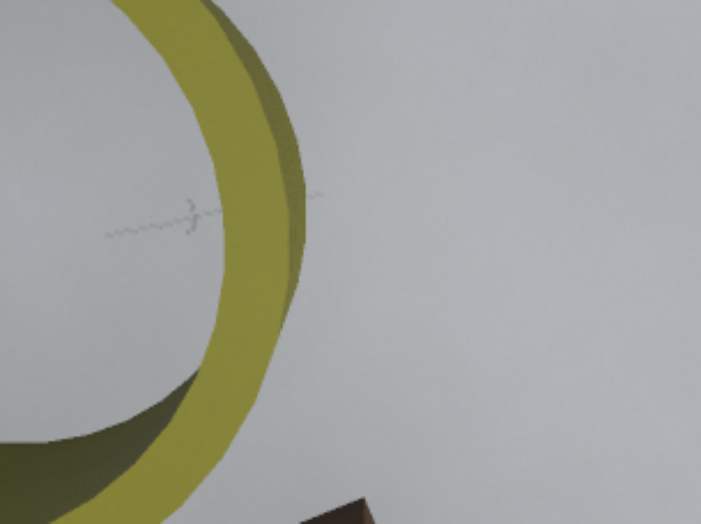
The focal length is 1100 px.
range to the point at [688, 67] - 17.7 centimetres
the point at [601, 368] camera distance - 18.4 centimetres
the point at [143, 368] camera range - 18.4 centimetres
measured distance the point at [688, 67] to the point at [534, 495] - 7.7 centimetres
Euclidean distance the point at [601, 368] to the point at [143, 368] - 7.6 centimetres
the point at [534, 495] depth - 18.6 centimetres
